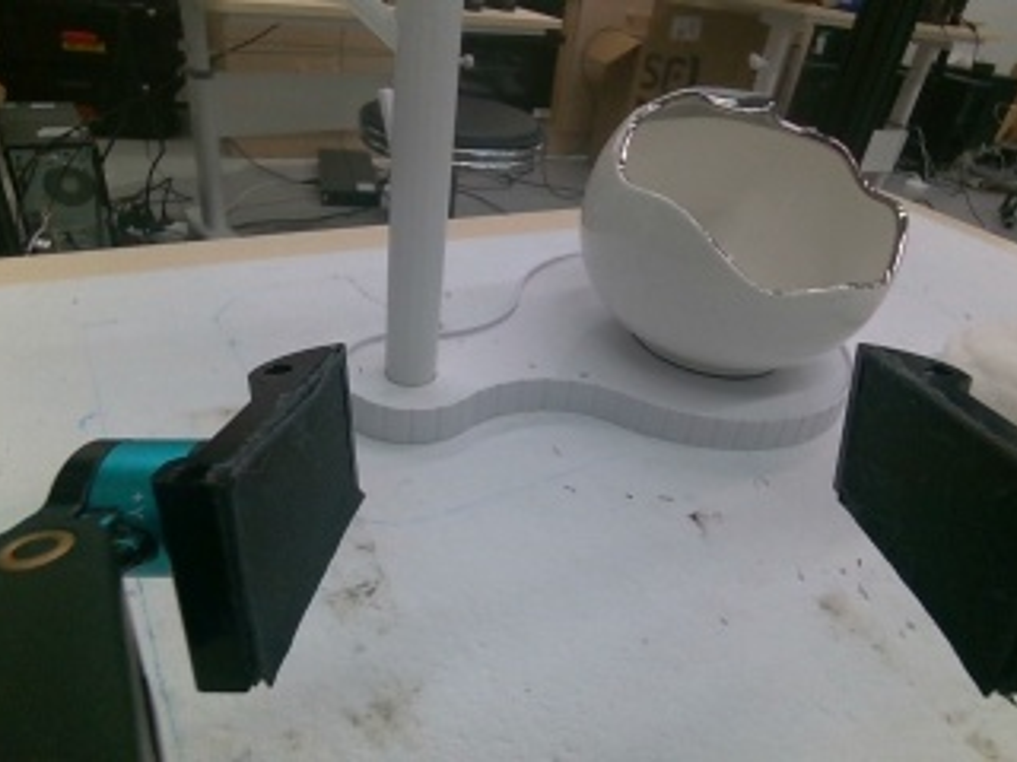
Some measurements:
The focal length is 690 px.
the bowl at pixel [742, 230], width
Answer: 12.4 cm
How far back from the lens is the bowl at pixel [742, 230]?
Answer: 35.4 cm
